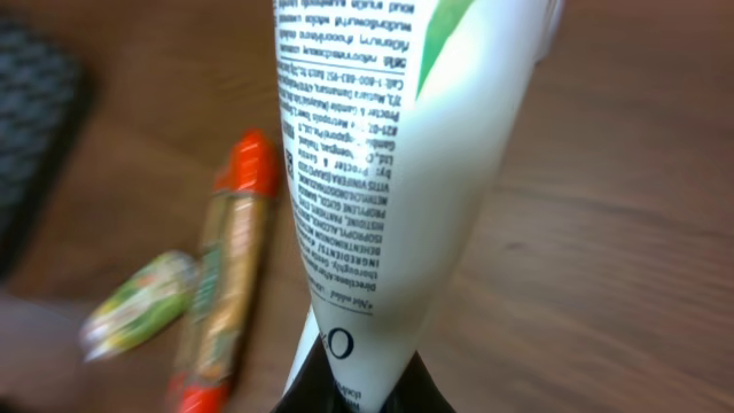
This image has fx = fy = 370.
teleop here, will the green packet fit between the pads at 8 cm open? (Y/N)
Y
What depth does the camera see the green packet at (cm)? Use a full sentence.
The green packet appears at a camera distance of 39.9 cm.
